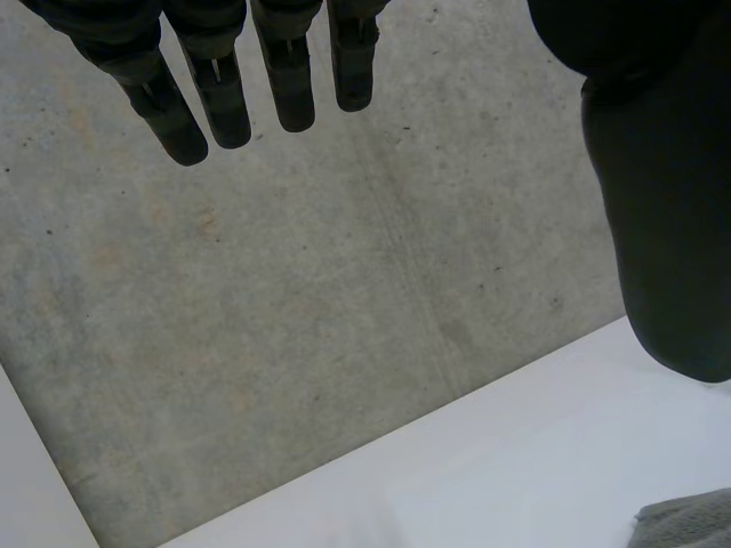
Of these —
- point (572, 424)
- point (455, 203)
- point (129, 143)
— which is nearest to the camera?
point (572, 424)

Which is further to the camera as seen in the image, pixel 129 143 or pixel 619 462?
pixel 129 143

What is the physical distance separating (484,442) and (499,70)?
0.55 meters

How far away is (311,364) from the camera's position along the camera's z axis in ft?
2.21

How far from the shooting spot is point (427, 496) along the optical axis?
20.14 inches

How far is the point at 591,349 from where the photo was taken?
0.69 meters

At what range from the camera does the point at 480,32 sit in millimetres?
687

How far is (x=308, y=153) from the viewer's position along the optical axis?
652 millimetres

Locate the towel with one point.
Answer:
[692, 521]

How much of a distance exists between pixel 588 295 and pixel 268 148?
0.57m

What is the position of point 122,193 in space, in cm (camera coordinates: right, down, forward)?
(-33.4, -11.6, 61.0)

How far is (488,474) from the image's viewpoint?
50.2 centimetres

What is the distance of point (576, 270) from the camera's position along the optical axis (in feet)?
2.44

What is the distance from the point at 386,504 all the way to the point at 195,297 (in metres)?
0.38

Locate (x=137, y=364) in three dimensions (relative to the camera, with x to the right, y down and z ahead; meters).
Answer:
(-0.323, 0.123, 0.629)

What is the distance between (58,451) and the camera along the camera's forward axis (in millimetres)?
618

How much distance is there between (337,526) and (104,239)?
48.3cm

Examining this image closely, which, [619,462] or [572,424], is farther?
[572,424]
